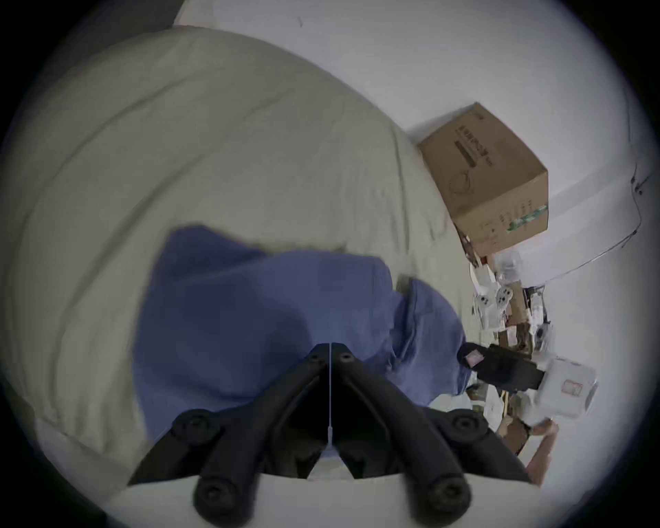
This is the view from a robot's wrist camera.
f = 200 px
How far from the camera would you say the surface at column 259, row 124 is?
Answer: Somewhere near 20.9 cm.
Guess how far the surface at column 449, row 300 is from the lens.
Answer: Roughly 37.2 cm.
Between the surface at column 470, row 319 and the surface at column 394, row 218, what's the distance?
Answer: Approximately 40.1 cm.
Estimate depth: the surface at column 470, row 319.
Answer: 45.7 cm.
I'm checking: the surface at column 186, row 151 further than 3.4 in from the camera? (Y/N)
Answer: Y
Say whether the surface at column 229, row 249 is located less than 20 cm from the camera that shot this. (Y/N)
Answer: Y
